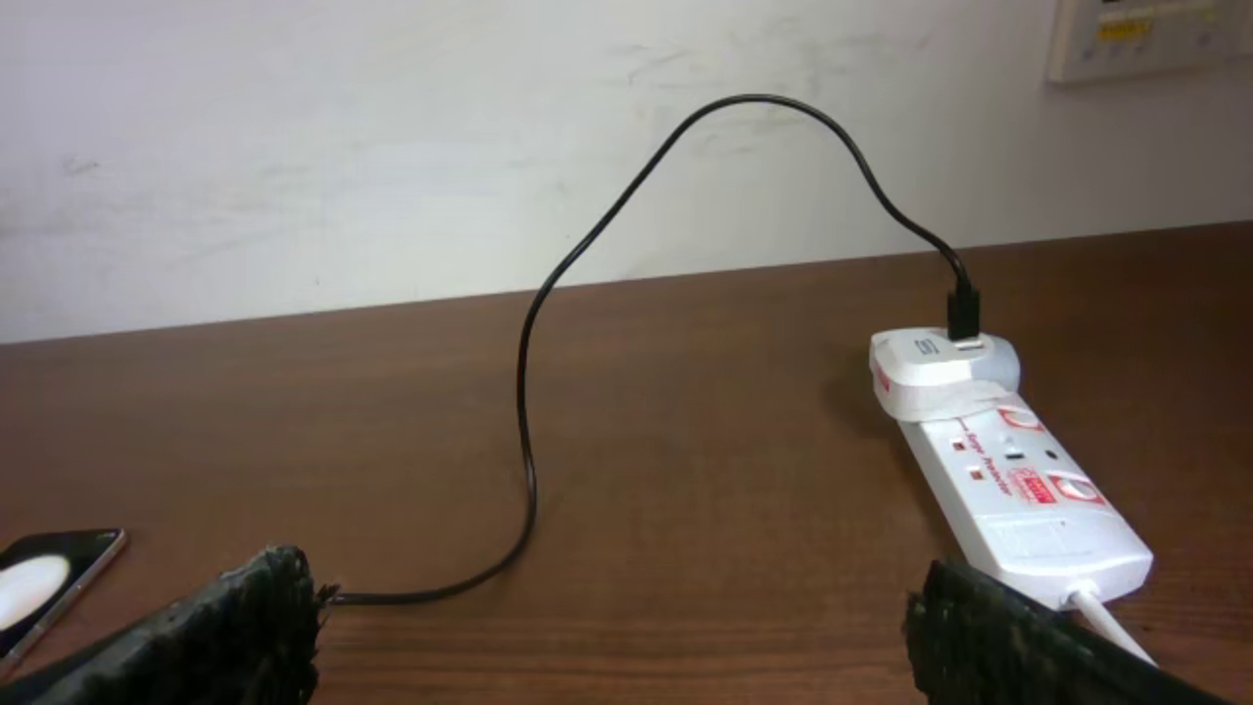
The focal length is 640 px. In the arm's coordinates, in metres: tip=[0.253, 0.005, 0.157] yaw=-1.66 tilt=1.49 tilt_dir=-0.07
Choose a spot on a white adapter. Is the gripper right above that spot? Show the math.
White adapter: at (940, 367)
Spot straight below the gripper: below the picture
Offset right in the picture ≈ 0.152 m
Offset up in the picture ≈ 0.222 m
Picture right, in the arm's axes = (cos(yaw), sin(yaw)) = (cos(-1.66), sin(-1.66)) = (-0.089, -0.996)
Picture up, in the arm's axes = (-sin(yaw), cos(yaw)) = (0.996, -0.089)
Move = offset right · picture right + offset up · picture up = 0.152 · (-0.089, -0.996) + 0.222 · (0.996, -0.089) = (0.208, -0.171) m
Target = tip + move = (0.253, 0.005) + (0.208, -0.171) = (0.461, -0.166) m
Distance to move = √(0.208² + (-0.171)²) = 0.269 m
Lined up (within 0.02 m)? 0.269 ≥ 0.02, so no
